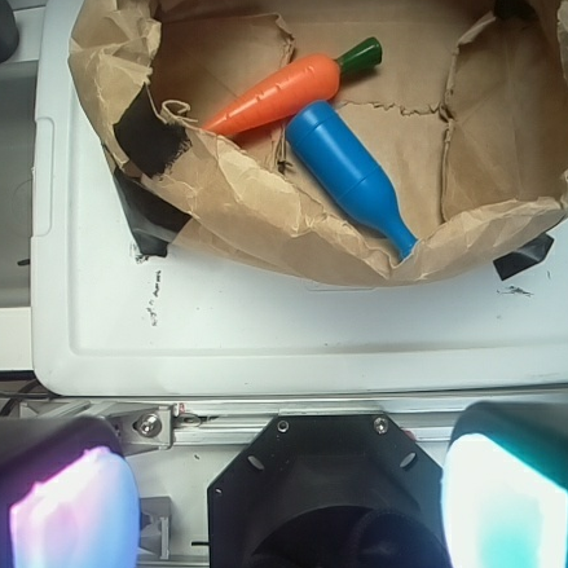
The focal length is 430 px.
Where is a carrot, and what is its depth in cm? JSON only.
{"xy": [309, 79], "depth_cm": 26.0}
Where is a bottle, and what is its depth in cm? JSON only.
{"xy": [329, 149], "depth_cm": 24.9}
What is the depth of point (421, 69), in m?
0.278
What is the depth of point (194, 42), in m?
0.290
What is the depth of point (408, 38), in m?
0.281
